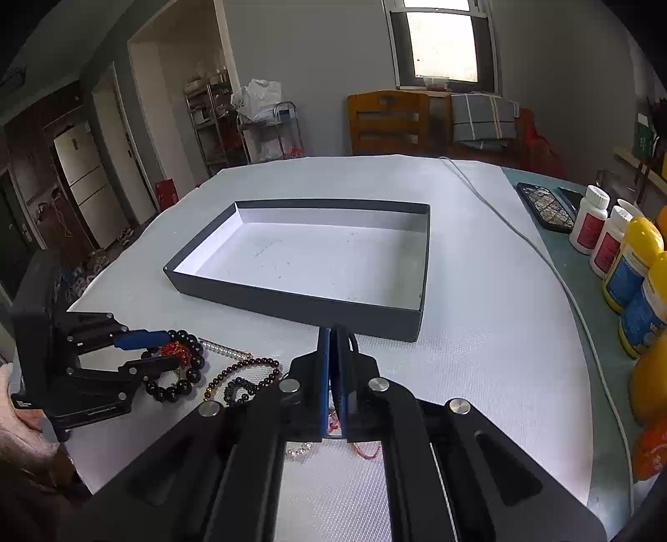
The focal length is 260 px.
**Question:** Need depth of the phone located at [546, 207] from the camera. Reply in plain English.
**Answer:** The distance from the camera to the phone located at [546, 207] is 0.308 meters.

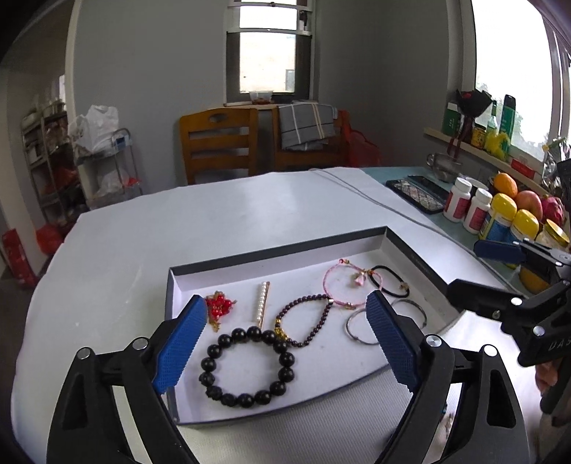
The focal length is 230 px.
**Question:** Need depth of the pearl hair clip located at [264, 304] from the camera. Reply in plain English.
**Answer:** The distance from the camera to the pearl hair clip located at [264, 304] is 0.237 meters.

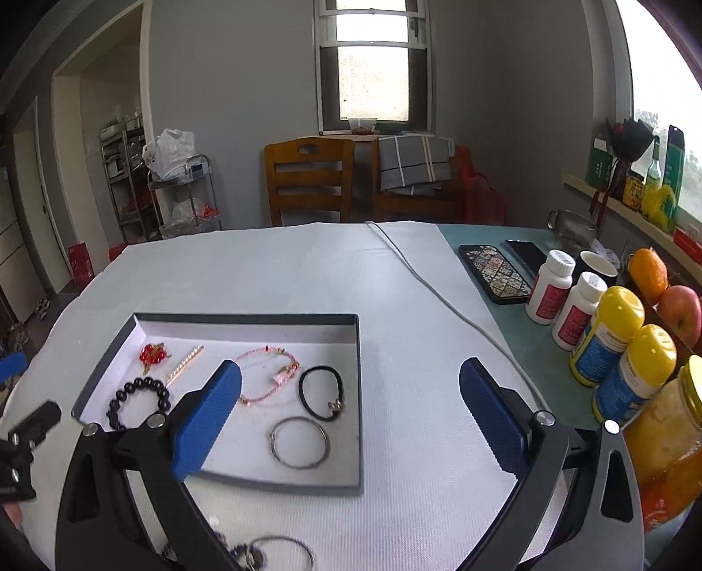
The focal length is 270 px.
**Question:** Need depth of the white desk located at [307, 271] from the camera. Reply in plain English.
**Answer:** The distance from the camera to the white desk located at [307, 271] is 0.415 meters.

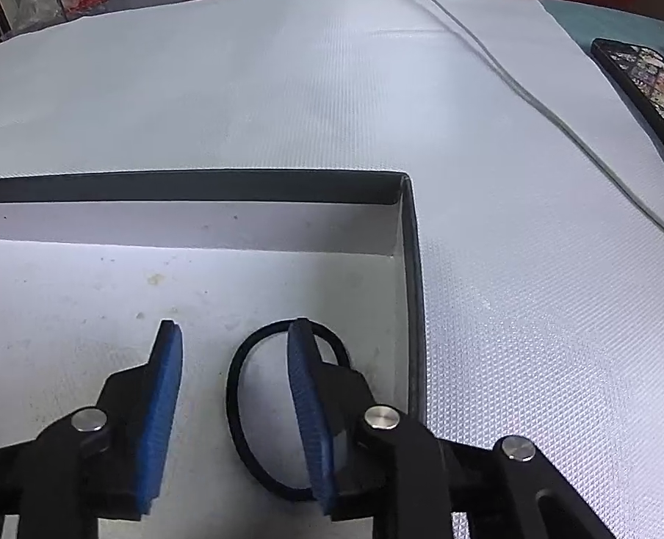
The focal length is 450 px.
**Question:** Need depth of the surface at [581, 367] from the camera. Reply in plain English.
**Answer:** The distance from the camera to the surface at [581, 367] is 0.146 meters.

